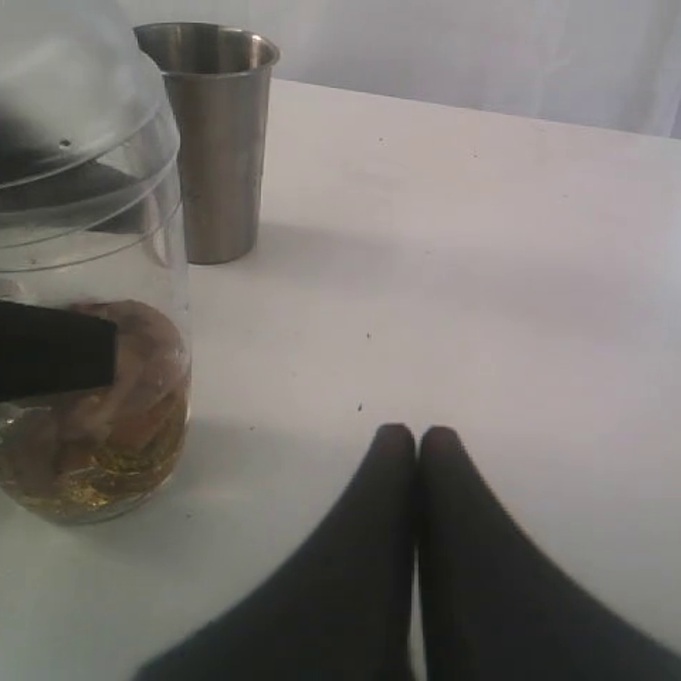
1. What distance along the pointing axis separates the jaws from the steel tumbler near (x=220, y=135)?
Approximately 11.5 inches.
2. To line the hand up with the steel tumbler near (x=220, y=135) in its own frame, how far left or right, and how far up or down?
Left: 4.0 inches, up: 1.1 inches.
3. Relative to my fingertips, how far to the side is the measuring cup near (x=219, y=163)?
Left: 4.2 inches.
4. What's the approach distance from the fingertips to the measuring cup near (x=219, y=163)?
Approximately 11.9 inches.
